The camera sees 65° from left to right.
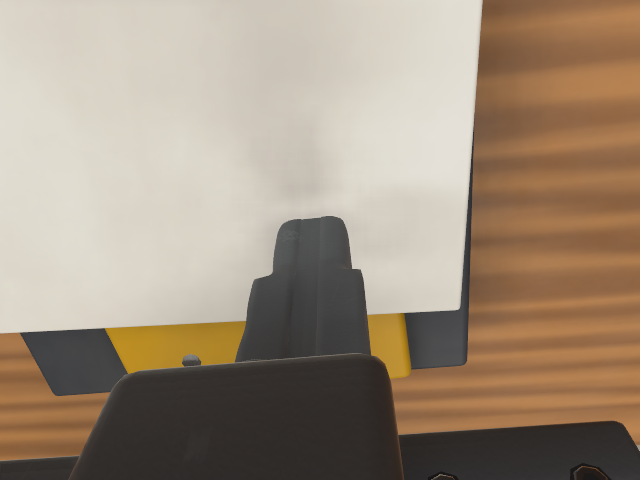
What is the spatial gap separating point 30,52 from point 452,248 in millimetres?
162

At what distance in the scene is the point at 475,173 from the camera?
0.247 meters

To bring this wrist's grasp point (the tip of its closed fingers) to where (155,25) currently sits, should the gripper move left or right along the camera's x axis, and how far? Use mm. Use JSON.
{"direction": "left", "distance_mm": 51}

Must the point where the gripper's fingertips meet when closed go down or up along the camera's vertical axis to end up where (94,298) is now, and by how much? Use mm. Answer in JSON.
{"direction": "down", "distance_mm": 20}

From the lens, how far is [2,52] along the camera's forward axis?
16.2cm

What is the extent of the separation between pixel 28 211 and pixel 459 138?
0.162 meters

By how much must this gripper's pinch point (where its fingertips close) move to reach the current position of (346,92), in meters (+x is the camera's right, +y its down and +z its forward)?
(0.010, -0.054, 0.008)

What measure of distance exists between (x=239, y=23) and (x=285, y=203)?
6.3cm

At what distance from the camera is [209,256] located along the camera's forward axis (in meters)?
0.200

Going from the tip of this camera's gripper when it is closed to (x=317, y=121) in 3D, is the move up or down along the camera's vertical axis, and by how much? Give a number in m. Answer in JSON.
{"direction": "up", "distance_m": 0.045}

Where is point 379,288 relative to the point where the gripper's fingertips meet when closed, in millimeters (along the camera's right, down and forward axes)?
(25, 15, 48)

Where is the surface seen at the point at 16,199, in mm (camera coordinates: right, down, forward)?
(-114, -15, 189)

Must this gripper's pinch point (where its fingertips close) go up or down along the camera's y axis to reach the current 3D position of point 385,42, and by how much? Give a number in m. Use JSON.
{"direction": "up", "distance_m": 0.067}

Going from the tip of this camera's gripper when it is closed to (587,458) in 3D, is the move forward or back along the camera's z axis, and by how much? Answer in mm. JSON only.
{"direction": "back", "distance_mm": 94}

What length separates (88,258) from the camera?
202 millimetres

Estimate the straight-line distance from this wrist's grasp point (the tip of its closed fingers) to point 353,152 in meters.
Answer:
0.042

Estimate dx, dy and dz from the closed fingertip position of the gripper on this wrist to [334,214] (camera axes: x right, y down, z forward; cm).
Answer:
(0.6, -1.5, 3.1)

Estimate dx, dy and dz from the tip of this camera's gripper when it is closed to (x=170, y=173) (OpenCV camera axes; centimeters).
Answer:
(-5.3, -2.9, 2.4)

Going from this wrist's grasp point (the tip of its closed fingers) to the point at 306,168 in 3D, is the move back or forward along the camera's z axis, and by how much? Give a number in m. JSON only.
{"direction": "forward", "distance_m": 0.022}

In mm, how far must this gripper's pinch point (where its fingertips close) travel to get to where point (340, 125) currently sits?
47
